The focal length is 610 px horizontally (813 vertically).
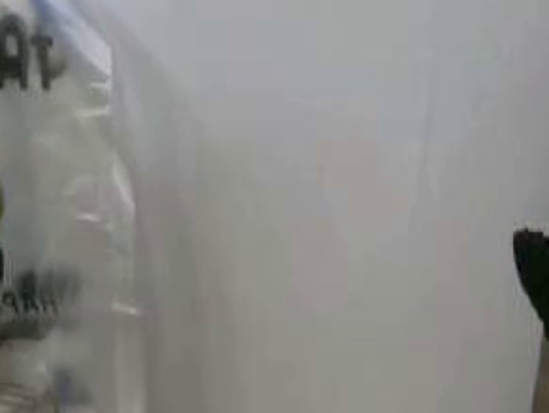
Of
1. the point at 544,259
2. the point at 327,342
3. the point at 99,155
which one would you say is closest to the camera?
the point at 544,259

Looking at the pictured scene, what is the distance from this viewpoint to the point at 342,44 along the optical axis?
482 millimetres

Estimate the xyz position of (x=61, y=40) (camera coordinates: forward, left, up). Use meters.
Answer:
(0.411, 0.148, 0.086)

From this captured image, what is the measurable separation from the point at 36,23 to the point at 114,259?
13.6 centimetres

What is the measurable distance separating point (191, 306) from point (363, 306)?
14.4 cm

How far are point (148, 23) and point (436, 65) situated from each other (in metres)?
0.223

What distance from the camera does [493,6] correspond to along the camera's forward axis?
1.620ft

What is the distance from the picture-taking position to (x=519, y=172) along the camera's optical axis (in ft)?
1.713

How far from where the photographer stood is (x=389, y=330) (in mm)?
533

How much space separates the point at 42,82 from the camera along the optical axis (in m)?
0.416

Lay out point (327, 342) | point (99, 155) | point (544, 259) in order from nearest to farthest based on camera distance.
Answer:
point (544, 259), point (99, 155), point (327, 342)

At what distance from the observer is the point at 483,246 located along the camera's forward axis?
0.530m

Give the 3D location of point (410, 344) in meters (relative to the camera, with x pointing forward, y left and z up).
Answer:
(0.538, -0.113, -0.088)

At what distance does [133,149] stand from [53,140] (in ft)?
0.221

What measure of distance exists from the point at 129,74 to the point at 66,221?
0.097 m

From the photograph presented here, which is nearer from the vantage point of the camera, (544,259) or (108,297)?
(544,259)

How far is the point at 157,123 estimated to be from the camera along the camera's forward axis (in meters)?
0.471

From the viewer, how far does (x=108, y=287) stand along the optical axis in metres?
0.446

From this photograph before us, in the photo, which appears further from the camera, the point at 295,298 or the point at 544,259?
the point at 295,298

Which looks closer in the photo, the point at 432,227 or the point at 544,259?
the point at 544,259

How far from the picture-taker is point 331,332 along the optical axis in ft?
1.725

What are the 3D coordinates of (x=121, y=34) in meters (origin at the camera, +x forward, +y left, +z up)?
(0.454, 0.116, 0.097)

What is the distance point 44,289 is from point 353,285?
25.0 centimetres
